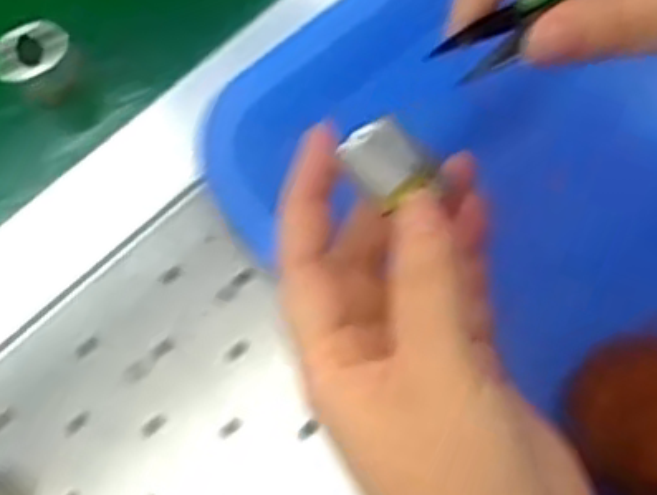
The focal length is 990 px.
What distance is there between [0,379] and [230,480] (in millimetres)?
93

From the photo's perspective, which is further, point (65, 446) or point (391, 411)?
point (65, 446)

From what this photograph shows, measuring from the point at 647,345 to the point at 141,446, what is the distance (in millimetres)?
185

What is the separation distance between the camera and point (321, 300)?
0.951ft

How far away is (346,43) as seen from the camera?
0.366 meters

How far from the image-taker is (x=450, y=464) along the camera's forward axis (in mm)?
253

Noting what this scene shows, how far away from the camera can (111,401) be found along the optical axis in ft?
1.219

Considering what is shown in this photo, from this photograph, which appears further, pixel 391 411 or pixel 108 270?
pixel 108 270

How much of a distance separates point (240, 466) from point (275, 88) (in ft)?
0.448

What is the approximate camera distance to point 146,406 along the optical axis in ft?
1.213

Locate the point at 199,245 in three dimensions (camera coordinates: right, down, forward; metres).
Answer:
(-0.049, -0.001, 0.388)

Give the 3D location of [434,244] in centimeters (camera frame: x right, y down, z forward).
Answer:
(2.9, -0.1, 27.1)

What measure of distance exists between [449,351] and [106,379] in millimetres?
161

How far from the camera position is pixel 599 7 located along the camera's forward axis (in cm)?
25.0

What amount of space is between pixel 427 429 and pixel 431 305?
0.106ft

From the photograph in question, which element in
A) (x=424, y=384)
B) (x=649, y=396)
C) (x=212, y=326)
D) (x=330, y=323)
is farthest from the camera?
(x=212, y=326)

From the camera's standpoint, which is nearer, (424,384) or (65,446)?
(424,384)

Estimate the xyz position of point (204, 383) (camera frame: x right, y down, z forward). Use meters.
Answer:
(-0.045, 0.049, 0.370)

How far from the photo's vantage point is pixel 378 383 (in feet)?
0.889

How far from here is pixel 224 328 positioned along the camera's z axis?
1.235 ft

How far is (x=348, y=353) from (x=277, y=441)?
0.293ft

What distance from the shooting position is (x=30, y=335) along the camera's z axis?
1.253 ft

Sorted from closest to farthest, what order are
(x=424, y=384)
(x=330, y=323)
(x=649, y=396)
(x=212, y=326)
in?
(x=424, y=384), (x=330, y=323), (x=649, y=396), (x=212, y=326)
